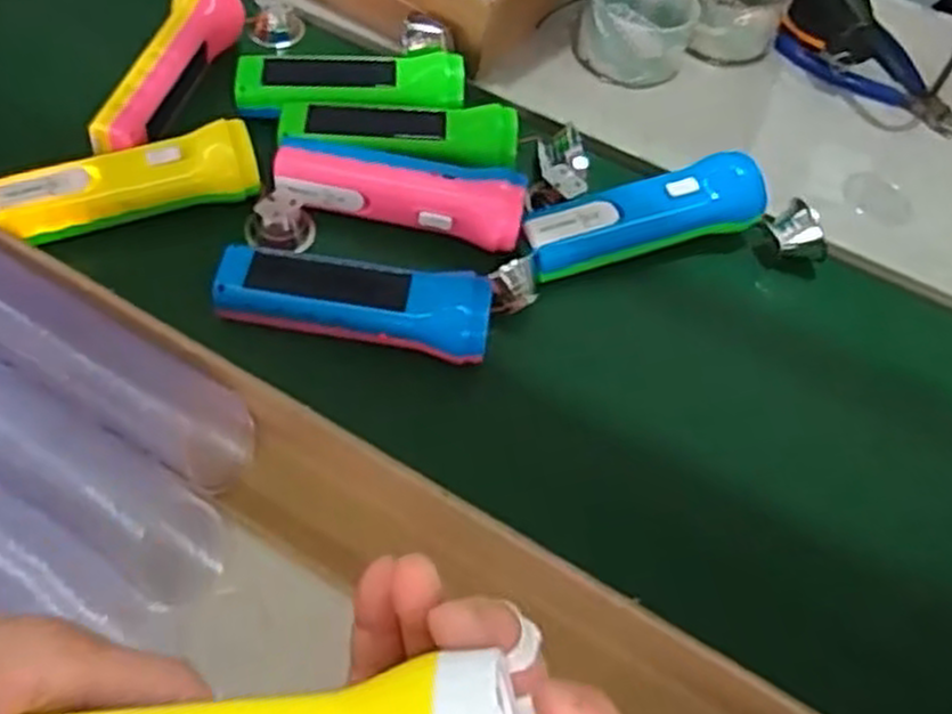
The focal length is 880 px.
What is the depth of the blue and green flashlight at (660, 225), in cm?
55.3
